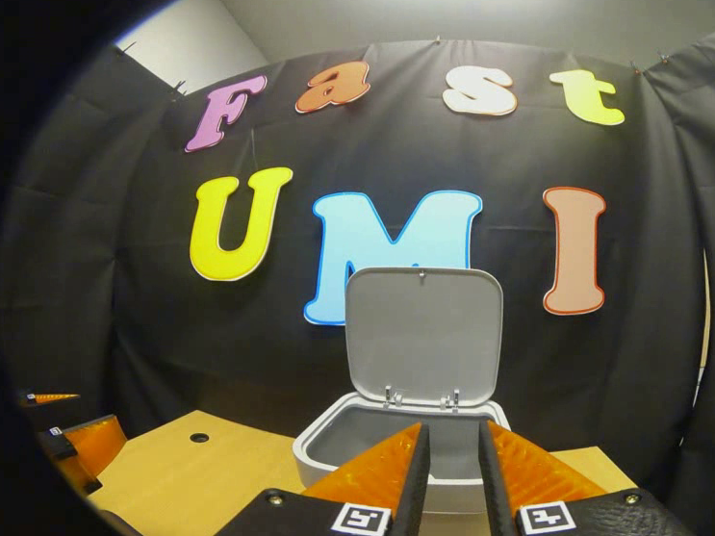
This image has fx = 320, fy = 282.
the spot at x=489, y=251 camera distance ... 56.5 cm.
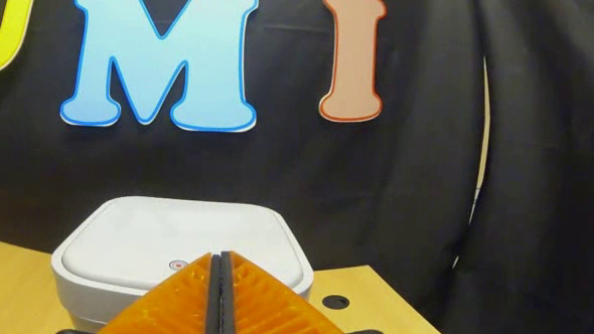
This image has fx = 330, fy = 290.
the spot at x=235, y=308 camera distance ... 10.2 cm.
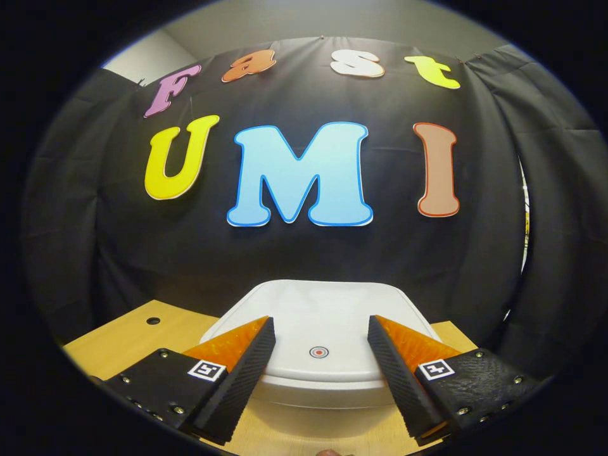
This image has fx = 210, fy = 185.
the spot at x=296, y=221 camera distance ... 48.3 cm.
